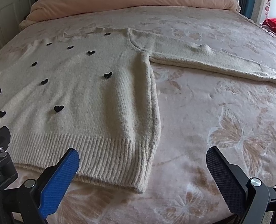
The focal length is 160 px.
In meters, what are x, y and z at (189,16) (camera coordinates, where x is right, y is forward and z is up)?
(0.304, 0.782, 0.568)

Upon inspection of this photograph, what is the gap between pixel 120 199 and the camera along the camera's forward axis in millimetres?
185

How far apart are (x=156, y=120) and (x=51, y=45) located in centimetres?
49.5

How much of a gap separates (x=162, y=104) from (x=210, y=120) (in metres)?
0.095

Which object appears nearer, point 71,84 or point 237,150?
point 237,150

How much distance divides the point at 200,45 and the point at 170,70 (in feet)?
0.617

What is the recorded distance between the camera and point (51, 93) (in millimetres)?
311

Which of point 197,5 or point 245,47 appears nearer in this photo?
point 245,47

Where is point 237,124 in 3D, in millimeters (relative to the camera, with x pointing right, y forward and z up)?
(186, 255, -25)

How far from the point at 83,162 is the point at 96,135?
0.159 feet

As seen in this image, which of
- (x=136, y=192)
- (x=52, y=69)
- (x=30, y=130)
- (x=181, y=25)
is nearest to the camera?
(x=136, y=192)

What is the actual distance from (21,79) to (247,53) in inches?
30.13

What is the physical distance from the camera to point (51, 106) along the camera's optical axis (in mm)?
283

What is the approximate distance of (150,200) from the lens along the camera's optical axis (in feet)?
0.606

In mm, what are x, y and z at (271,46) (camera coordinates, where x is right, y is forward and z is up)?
(739, 588, 358)

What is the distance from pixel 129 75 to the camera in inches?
13.36

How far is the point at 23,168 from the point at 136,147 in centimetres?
19.0

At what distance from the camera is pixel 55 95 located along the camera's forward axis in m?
0.304

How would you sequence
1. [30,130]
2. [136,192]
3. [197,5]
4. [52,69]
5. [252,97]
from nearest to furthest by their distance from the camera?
[136,192] < [30,130] < [252,97] < [52,69] < [197,5]

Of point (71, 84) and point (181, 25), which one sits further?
point (181, 25)

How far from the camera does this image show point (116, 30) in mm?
528

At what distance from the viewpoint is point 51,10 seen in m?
0.774

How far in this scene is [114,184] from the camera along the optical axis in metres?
0.186
